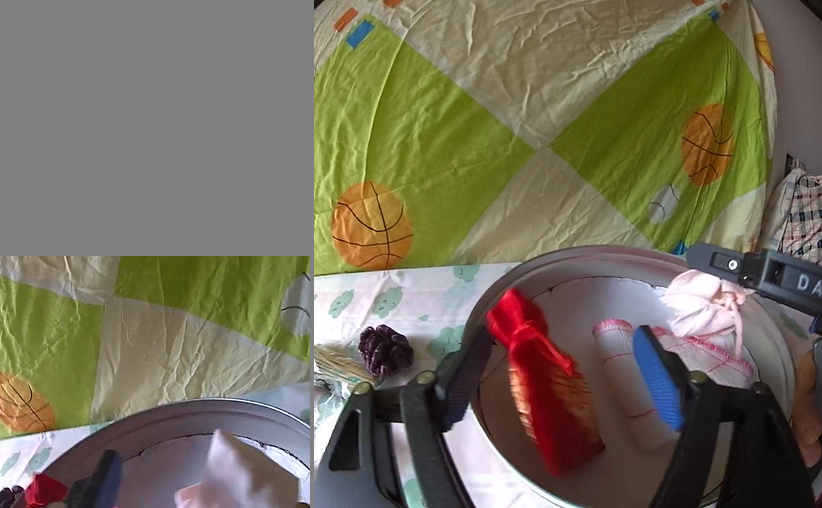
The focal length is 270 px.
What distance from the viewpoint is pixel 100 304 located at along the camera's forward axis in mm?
300

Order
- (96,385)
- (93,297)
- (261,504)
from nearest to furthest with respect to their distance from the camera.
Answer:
1. (261,504)
2. (93,297)
3. (96,385)

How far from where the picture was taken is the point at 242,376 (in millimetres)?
323

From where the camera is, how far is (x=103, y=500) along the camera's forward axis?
9.6cm

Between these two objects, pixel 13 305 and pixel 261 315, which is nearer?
pixel 261 315

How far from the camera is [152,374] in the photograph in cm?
36.0

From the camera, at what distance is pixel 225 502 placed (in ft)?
0.30

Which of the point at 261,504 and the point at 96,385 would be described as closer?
the point at 261,504

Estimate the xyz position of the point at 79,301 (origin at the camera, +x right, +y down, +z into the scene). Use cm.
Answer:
(-9.1, -9.4, 29.9)

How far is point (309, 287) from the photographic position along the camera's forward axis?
23.9 centimetres

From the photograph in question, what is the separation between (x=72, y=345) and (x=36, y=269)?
0.11 metres

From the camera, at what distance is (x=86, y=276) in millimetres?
279

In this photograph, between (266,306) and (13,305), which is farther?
(13,305)

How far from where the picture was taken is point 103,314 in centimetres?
30.9

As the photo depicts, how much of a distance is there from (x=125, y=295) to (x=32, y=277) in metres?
0.12

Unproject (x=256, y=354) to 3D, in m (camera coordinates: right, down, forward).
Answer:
(0.120, -0.033, 0.302)

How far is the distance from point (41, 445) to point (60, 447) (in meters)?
0.06

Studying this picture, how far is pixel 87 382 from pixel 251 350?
0.23 meters

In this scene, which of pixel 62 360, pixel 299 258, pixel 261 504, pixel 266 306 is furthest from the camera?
pixel 62 360

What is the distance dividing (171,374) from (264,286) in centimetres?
16.2

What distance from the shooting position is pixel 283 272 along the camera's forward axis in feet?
0.80

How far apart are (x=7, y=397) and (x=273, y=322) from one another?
424 millimetres

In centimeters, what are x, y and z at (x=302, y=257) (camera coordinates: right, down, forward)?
(15.0, -13.0, 22.6)
